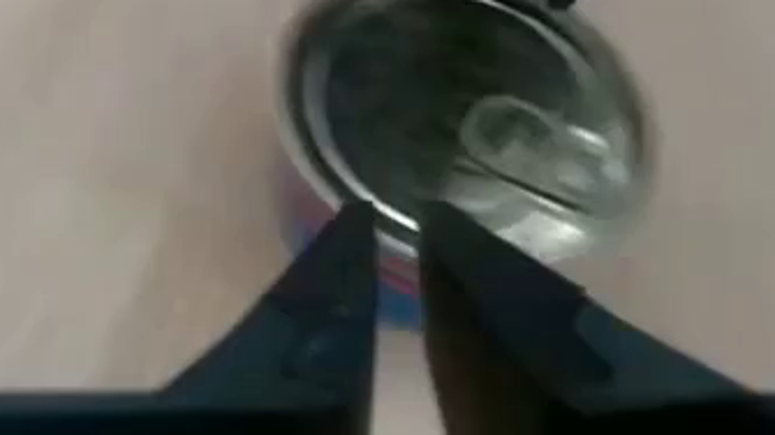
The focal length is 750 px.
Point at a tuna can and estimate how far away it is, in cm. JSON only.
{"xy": [459, 93], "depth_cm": 15.6}
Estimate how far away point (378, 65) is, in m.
0.16
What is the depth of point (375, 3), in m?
0.16
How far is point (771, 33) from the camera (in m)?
0.25
